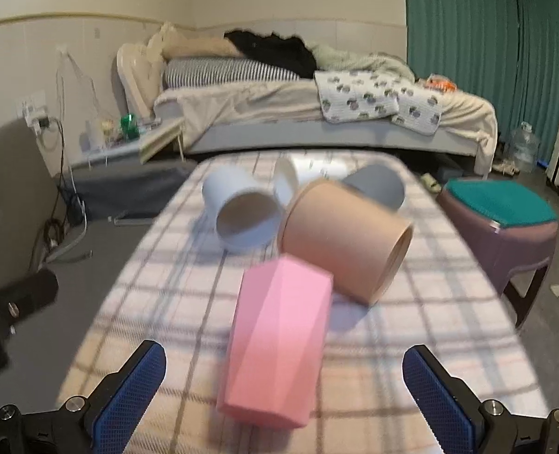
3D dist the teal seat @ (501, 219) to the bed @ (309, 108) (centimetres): 114.8
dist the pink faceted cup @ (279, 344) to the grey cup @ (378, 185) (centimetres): 21.1
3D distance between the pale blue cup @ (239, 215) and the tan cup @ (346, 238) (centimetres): 14.5
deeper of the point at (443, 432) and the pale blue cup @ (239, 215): pale blue cup @ (239, 215)
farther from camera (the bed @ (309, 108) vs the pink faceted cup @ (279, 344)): bed
